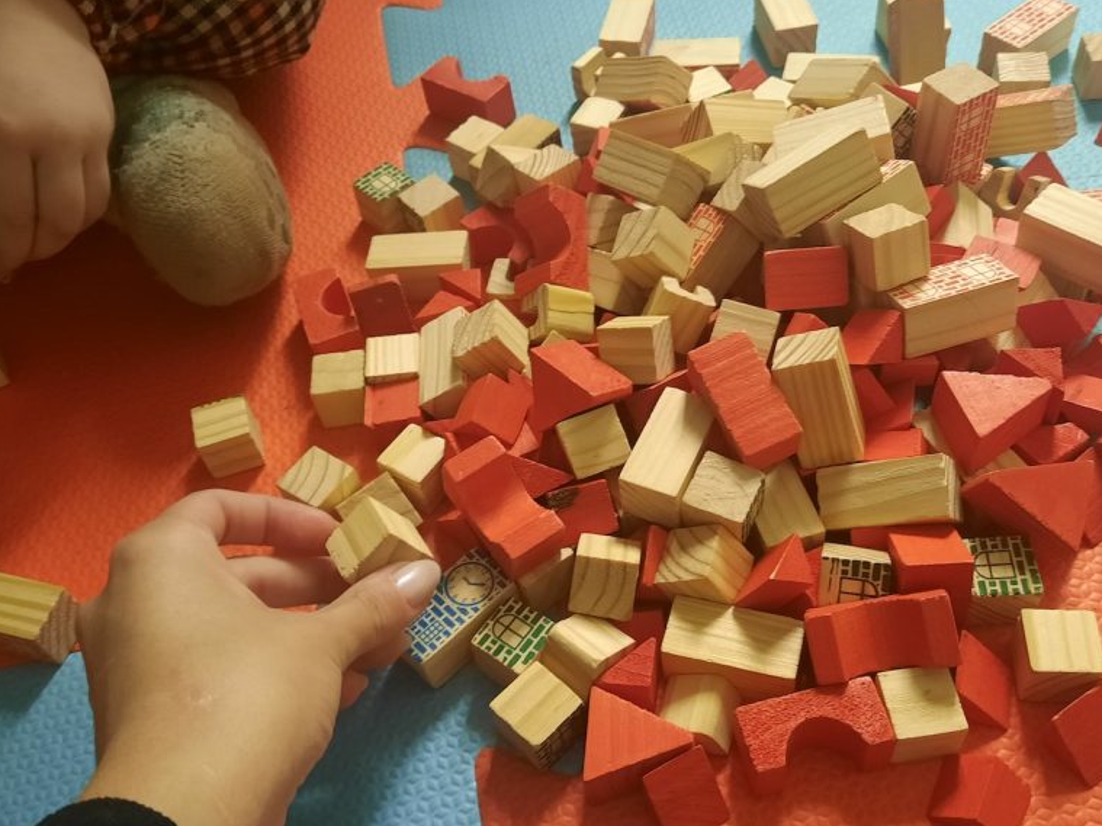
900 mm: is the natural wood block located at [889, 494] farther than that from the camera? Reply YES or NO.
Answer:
NO.
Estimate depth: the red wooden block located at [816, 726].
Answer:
About 44.8 cm.
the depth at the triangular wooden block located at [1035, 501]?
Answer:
About 47.0 cm.
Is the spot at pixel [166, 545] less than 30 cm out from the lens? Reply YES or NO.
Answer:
NO.
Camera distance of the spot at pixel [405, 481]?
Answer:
About 50.7 cm.
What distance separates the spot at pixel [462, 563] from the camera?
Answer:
About 49.3 cm.
